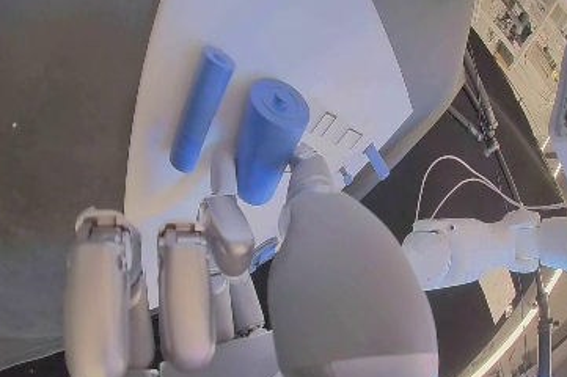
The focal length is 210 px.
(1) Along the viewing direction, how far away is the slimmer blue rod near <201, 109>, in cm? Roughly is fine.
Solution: Estimated at 8 centimeters.
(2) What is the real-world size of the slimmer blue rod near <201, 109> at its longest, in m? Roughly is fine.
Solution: Estimated 0.05 meters.
